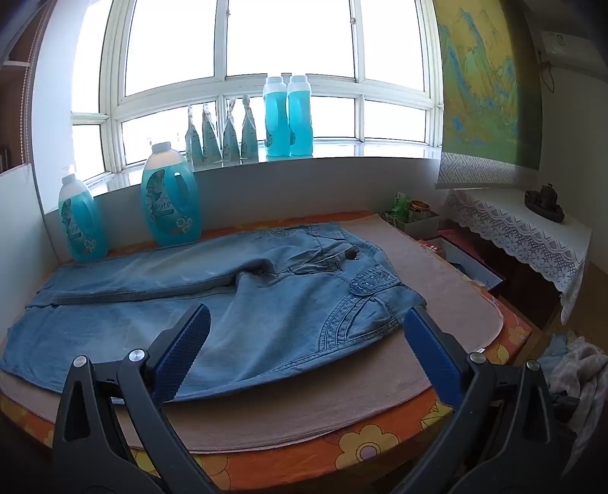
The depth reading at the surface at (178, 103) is 95.7 cm.
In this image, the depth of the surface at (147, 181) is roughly 47.8 cm.
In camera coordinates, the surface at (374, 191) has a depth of 76.2 cm.
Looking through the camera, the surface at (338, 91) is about 123.4 cm away.
